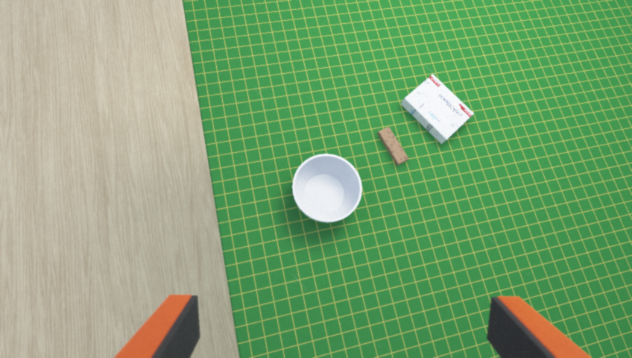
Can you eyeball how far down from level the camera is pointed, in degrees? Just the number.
73
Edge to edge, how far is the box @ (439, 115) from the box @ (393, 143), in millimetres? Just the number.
41
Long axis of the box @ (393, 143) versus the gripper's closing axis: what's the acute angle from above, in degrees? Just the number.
61
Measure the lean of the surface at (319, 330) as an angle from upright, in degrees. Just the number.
90
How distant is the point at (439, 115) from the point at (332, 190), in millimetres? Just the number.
176
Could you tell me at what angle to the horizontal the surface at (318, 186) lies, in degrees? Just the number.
0
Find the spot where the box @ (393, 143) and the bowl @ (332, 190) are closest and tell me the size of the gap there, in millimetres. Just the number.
66
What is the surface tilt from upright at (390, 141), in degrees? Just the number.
89
